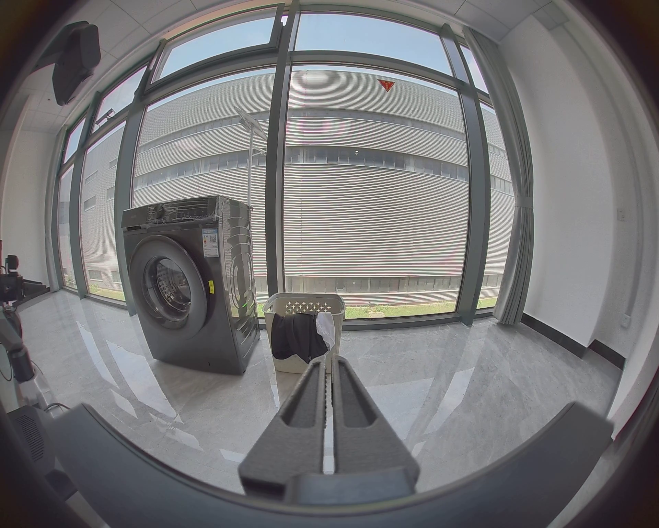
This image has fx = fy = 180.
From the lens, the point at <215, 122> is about 96.1 centimetres away.
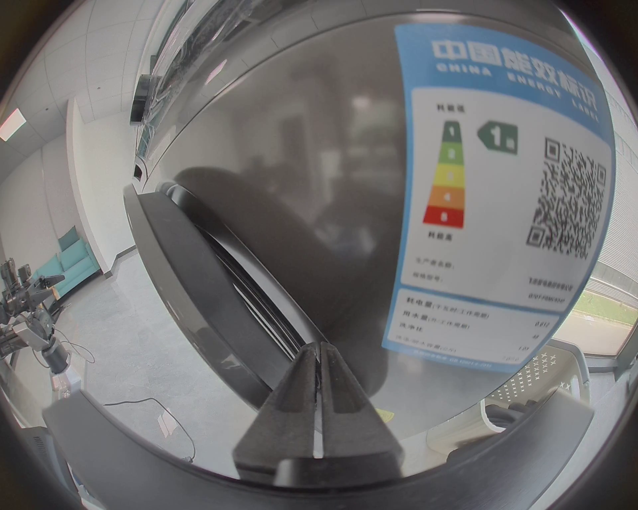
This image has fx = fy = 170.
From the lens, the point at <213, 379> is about 56.2 centimetres away.
